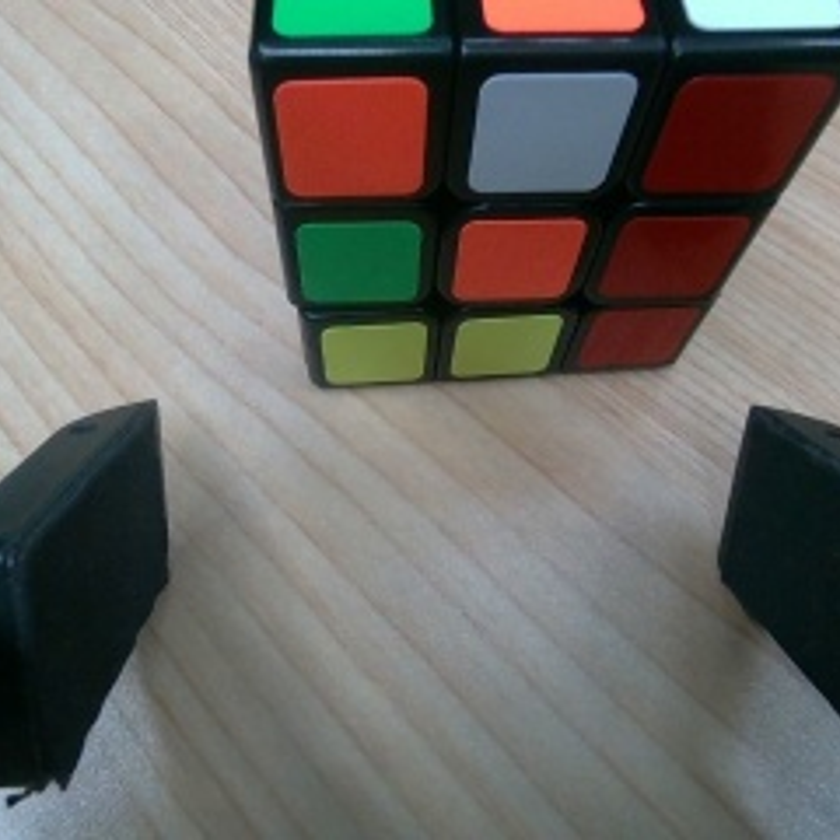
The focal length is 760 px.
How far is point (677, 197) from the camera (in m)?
0.076
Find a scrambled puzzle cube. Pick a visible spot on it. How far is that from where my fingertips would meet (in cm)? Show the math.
Where the fingertips would meet: at (429, 478), depth ~ 11.2 cm
Scrambled puzzle cube: at (533, 152), depth ~ 7.1 cm
Ahead = object depth - fingertip depth = 7.1 - 11.2 = -4.1 cm
Right of the fingertips ~ 0.6 cm
Down from the fingertips ~ -3.3 cm
Straight-line distance = sqrt(ahead**2 + right**2 + down**2) = sqrt((-4.1)**2 + 0.6**2 + (-3.3)**2) = 5.3 cm
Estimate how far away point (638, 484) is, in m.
0.108
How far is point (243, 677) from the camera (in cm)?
9.6
